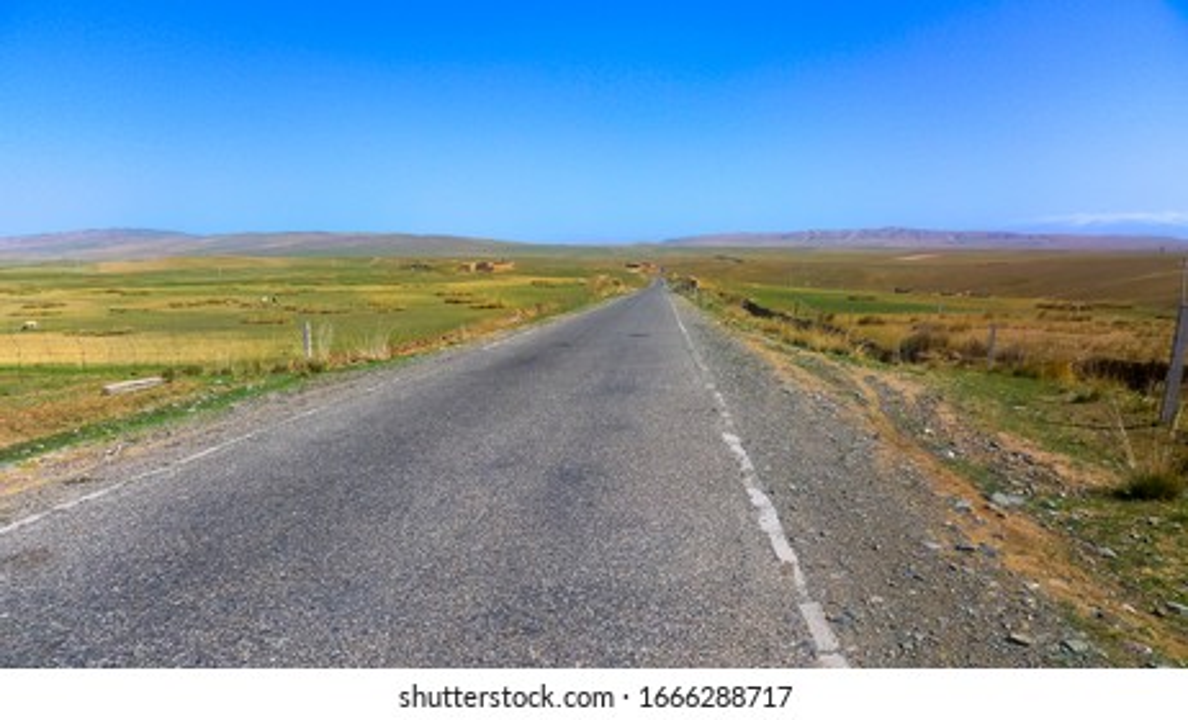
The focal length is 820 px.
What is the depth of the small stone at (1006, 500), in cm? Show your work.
Edge pixels: (989, 497), (1024, 502)
Real span ≈ 33.4 cm
Span in pixels = √((1024 - 989)² + (502 - 497)²) = 35 px
Depth = focal length × real span / span in pixels = 820 × 33.4 / 35 = 782.5 cm
